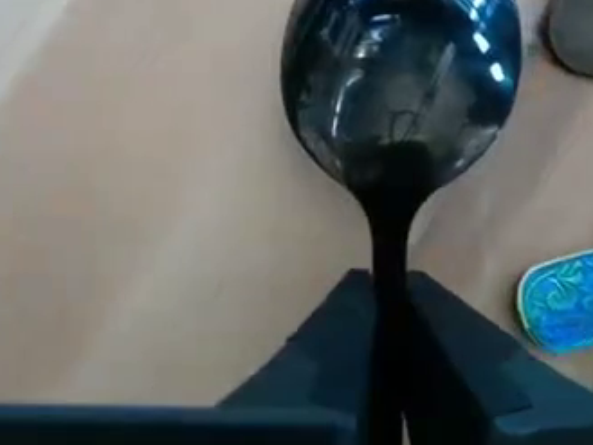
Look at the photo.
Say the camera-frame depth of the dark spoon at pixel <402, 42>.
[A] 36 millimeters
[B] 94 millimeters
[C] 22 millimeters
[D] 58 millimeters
[B]
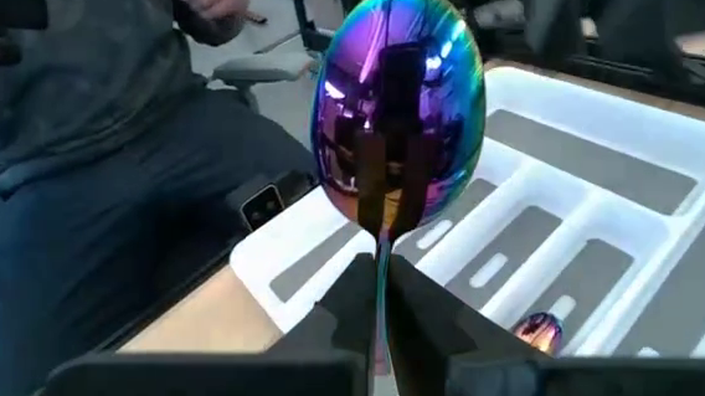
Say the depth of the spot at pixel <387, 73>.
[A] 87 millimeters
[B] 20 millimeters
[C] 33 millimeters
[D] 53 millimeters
[A]
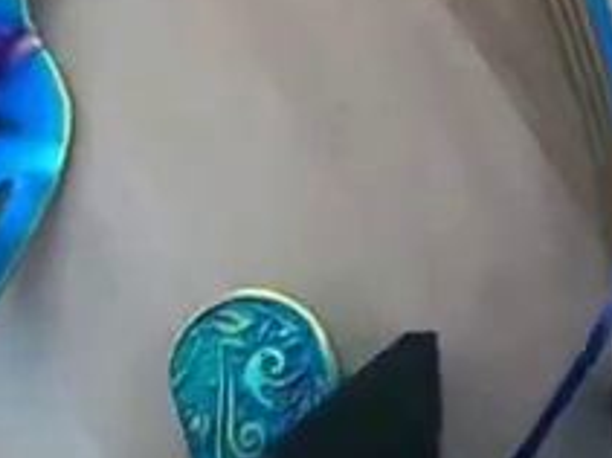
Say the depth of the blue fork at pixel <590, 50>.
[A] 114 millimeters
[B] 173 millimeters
[A]
